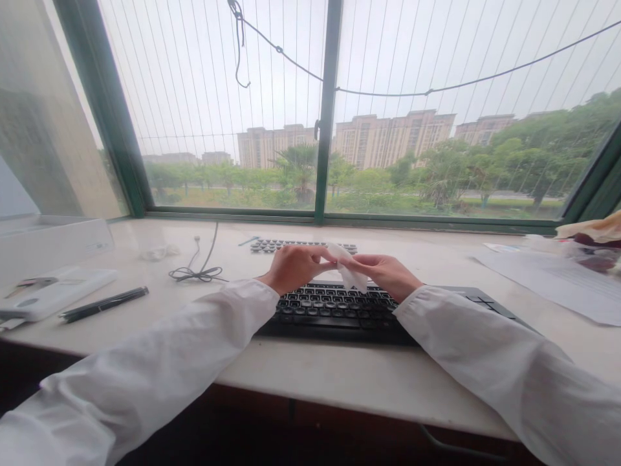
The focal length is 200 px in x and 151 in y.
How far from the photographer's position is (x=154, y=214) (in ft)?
3.36

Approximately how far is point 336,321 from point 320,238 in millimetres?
458

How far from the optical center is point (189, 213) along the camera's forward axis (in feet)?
3.21

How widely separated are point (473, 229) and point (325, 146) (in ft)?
2.46

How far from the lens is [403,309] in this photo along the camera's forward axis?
10.64 inches

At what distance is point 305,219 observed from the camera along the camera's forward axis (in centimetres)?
90.9

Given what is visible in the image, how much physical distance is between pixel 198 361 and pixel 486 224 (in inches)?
44.34

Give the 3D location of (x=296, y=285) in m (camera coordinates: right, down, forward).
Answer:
(-0.022, 0.105, 0.303)

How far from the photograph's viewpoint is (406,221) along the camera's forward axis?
0.90m

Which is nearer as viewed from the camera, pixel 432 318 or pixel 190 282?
pixel 432 318

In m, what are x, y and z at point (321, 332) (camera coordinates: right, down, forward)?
(0.014, 0.179, 0.277)

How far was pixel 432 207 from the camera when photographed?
643.2 centimetres

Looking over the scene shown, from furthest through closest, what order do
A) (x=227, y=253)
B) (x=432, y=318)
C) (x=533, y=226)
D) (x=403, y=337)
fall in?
1. (x=533, y=226)
2. (x=227, y=253)
3. (x=403, y=337)
4. (x=432, y=318)

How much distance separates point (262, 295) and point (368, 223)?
0.73 metres

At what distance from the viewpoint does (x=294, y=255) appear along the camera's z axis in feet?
0.98

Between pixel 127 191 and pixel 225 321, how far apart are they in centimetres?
114.8

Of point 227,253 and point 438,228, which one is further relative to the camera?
point 438,228

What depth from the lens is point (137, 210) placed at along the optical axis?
995 mm

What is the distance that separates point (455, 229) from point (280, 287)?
0.90m

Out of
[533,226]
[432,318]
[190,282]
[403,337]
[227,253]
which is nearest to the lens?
[432,318]

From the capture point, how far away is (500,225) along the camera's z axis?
35.50 inches

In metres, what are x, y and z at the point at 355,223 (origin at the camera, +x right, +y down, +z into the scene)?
(0.194, -0.054, 0.895)
